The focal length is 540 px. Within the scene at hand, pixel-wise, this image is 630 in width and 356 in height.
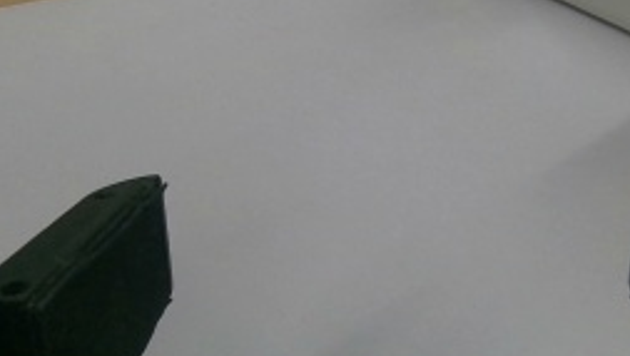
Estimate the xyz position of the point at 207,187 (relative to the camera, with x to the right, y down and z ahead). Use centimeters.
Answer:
(-4.6, 0.4, 23.7)

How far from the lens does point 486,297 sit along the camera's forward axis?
20.1 centimetres

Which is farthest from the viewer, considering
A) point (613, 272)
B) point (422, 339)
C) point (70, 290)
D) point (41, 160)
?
point (41, 160)

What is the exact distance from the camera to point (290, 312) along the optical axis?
0.631 ft

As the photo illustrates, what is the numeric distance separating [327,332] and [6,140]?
6.82 inches

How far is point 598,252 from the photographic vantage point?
0.722 feet

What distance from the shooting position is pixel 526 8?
1.309ft

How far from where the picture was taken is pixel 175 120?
270 millimetres

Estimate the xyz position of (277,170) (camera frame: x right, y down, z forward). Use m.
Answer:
(-0.017, -0.003, 0.247)

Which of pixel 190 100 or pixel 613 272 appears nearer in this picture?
pixel 613 272

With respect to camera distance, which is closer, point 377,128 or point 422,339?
point 422,339

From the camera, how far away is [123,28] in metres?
0.335

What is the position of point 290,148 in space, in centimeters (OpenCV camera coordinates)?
(-1.2, -1.4, 26.0)

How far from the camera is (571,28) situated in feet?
1.239

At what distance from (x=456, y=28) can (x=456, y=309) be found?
232 mm

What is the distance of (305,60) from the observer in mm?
321

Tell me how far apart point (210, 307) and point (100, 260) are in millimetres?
123

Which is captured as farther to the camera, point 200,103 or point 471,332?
point 200,103

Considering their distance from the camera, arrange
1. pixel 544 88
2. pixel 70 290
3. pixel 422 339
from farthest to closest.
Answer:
pixel 544 88 → pixel 422 339 → pixel 70 290

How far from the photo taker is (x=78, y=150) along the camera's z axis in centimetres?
25.0

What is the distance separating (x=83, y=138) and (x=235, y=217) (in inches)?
3.48

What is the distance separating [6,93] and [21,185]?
7.3cm

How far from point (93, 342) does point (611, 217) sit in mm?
231
